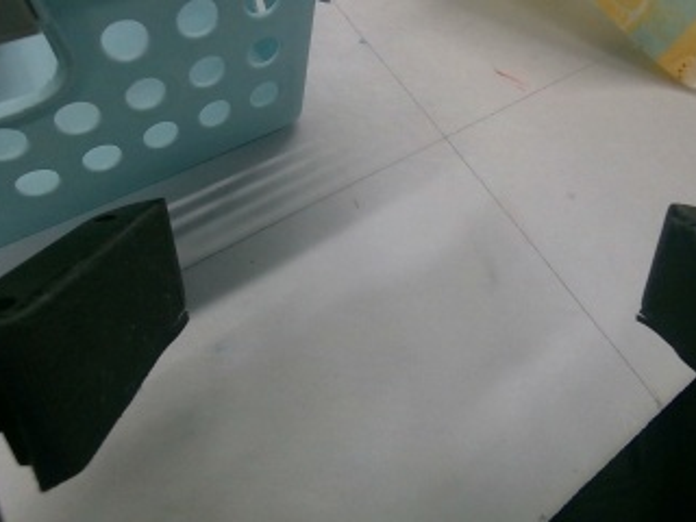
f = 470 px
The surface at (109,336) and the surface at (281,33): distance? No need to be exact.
Approximately 8cm.

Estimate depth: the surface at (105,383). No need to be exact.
Around 7cm.

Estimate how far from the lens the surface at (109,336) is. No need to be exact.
Somewhere near 7cm.

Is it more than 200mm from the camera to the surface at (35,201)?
no

